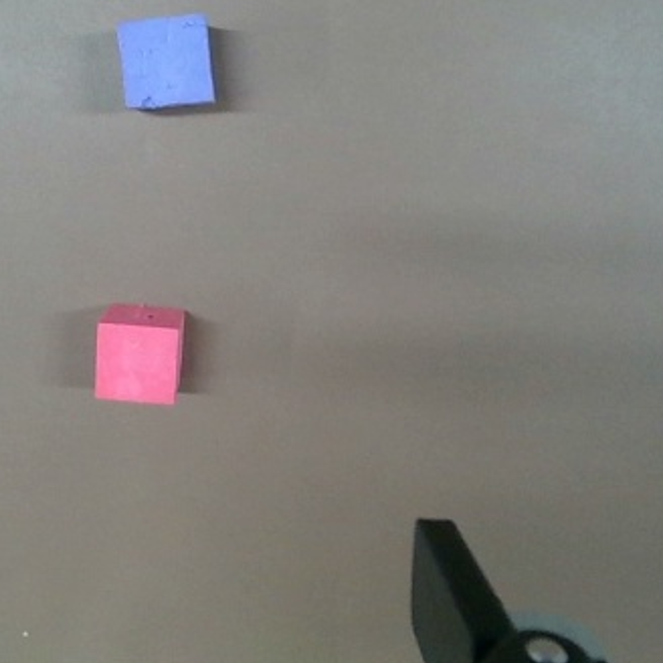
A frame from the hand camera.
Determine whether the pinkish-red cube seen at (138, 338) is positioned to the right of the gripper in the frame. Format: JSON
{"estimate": false}
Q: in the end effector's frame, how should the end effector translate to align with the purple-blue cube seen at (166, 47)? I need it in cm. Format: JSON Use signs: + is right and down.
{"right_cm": -3.6, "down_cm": -18.0}
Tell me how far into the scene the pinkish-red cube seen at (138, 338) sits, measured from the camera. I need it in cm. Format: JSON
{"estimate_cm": 57.6}
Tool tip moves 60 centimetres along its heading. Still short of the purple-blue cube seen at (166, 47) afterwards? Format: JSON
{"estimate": false}
